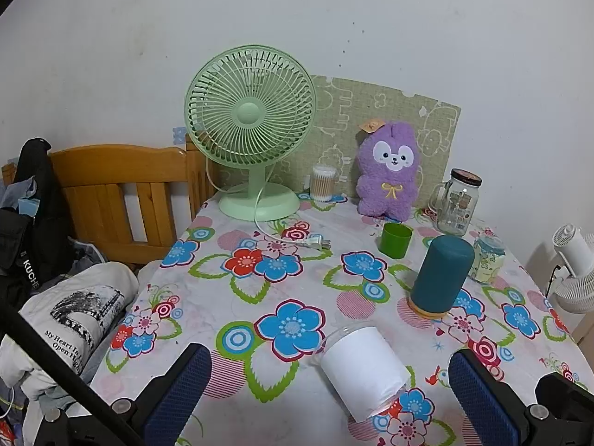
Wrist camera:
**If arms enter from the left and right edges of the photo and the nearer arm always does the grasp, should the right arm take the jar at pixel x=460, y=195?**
yes

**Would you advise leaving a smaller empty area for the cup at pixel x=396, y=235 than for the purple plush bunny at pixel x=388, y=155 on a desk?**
yes

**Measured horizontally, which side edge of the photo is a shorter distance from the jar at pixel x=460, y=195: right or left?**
right

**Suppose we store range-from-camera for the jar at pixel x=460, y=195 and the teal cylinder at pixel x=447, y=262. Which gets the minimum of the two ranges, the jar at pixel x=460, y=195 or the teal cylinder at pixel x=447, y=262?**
the teal cylinder

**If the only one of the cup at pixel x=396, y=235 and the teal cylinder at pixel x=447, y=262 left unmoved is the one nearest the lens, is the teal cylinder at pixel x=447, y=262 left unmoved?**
yes

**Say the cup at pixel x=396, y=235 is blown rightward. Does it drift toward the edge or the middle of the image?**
the edge

